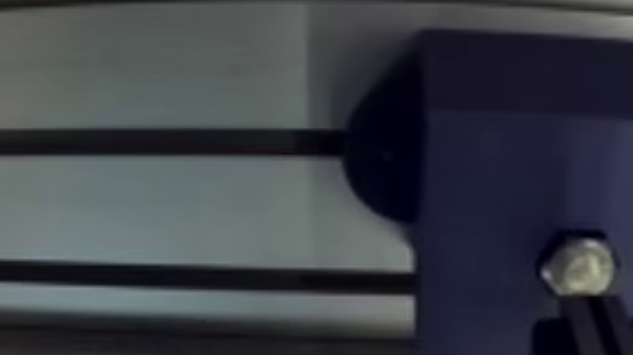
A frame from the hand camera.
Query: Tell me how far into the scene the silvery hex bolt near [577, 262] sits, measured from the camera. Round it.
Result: Along the camera's viewing axis, the silvery hex bolt near [577, 262] is 19 cm out.
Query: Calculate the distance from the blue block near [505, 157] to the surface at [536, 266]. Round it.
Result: The distance separating the blue block near [505, 157] and the surface at [536, 266] is roughly 3 cm.
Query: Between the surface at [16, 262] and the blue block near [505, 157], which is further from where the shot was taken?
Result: Between the blue block near [505, 157] and the surface at [16, 262], the more distant from the lens is the surface at [16, 262].
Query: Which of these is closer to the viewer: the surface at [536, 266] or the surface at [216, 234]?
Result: Looking at the surface at [536, 266] and the surface at [216, 234], what sits nearer the lens is the surface at [536, 266].
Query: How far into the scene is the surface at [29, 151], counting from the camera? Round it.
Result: In camera coordinates, the surface at [29, 151] has a depth of 27 cm.
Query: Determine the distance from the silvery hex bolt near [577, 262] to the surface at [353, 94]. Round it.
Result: Going straight from the silvery hex bolt near [577, 262] to the surface at [353, 94] covers 9 cm.
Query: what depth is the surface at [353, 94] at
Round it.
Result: Along the camera's viewing axis, the surface at [353, 94] is 25 cm out.
